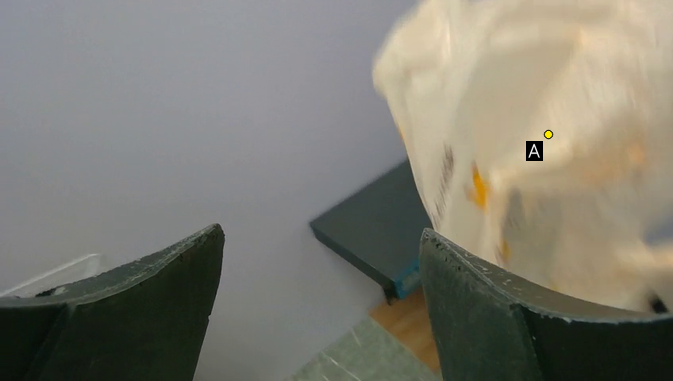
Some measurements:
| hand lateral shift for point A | right: 15 centimeters |
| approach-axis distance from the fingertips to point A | 10 centimeters |
